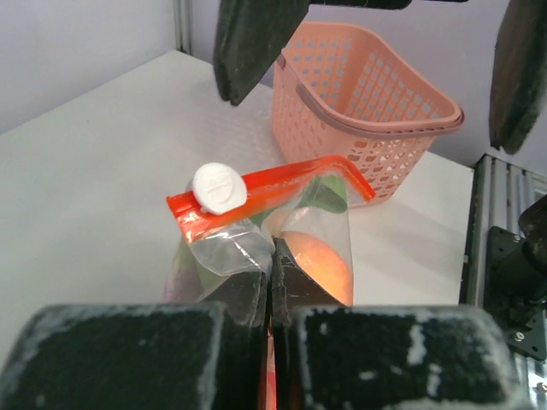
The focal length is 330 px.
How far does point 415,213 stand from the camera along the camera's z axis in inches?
20.89

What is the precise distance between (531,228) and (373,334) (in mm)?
455

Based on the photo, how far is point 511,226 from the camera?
1.766 ft

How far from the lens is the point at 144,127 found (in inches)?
22.52

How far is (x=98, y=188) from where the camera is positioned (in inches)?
18.43

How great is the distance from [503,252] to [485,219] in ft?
0.23

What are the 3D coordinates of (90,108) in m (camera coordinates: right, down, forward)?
(-0.331, -0.174, 0.587)

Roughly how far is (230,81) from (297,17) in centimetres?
4.7

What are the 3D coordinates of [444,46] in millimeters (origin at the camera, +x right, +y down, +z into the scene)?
(298, -283, 585)

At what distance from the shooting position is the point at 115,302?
364mm

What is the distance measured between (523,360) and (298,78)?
432mm

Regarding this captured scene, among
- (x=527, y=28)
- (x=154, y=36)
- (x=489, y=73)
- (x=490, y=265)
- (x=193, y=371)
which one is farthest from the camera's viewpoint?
(x=154, y=36)

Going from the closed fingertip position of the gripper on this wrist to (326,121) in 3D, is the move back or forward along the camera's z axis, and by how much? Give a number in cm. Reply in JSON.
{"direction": "forward", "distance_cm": 22.2}

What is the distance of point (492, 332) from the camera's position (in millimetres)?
33

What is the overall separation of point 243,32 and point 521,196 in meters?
0.68

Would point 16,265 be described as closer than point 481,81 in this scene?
Yes

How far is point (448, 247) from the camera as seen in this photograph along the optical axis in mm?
492

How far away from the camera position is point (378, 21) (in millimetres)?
605

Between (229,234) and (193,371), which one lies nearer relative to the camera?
(193,371)

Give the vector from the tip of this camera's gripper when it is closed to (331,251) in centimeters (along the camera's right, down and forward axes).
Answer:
(3.1, 0.5, 2.4)

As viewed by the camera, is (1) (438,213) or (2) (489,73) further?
(2) (489,73)

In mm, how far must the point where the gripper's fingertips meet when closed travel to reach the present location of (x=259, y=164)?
413

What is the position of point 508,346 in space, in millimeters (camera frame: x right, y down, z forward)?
(278, 168, 392)

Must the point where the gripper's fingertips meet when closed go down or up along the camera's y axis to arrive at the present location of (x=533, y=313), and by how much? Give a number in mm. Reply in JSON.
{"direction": "down", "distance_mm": 120}

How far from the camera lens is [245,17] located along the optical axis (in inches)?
3.36

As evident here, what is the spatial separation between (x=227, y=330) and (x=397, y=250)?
0.47m

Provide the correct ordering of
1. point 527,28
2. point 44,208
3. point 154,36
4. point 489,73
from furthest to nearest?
point 154,36 → point 489,73 → point 44,208 → point 527,28
